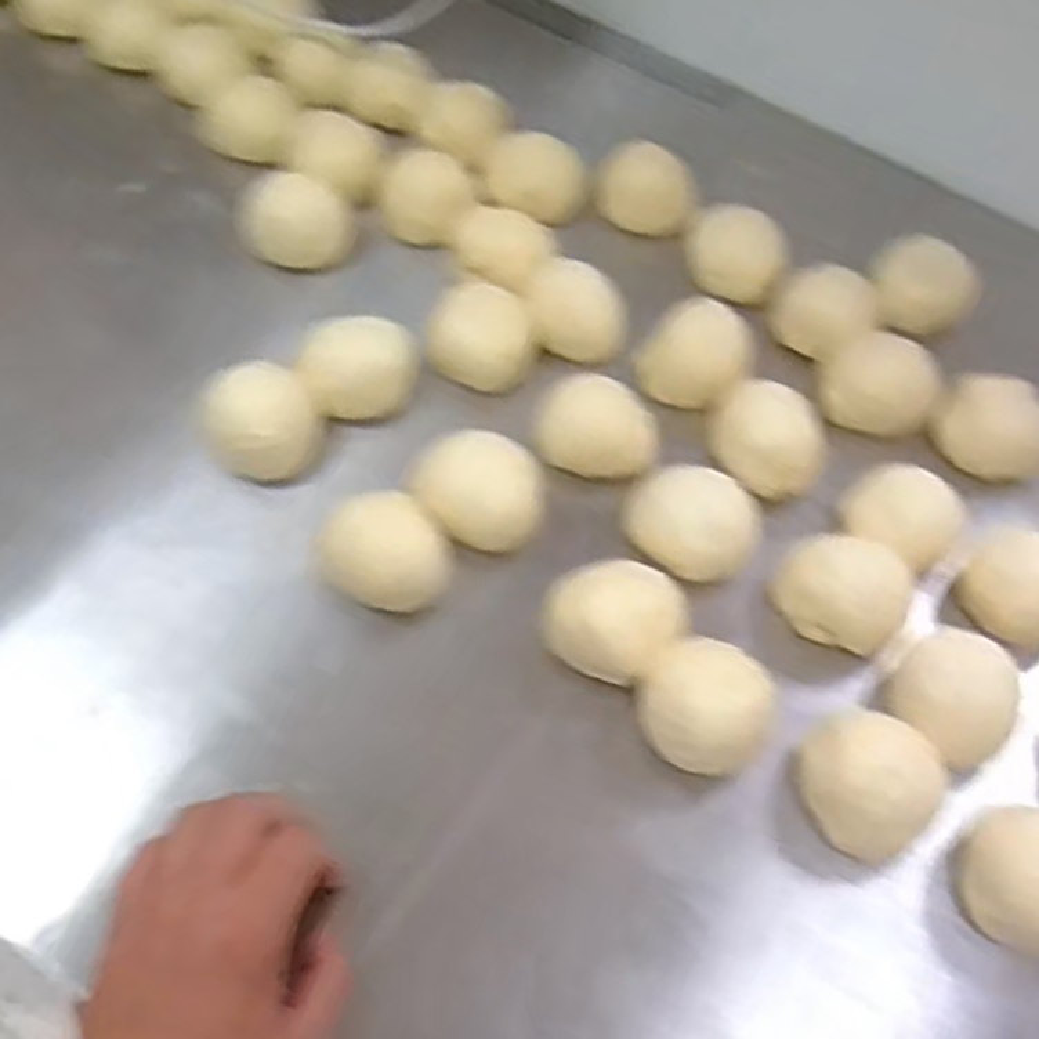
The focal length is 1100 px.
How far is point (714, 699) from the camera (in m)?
0.470
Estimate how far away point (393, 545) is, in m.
0.508
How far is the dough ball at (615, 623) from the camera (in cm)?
51.2
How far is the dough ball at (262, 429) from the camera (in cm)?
55.9
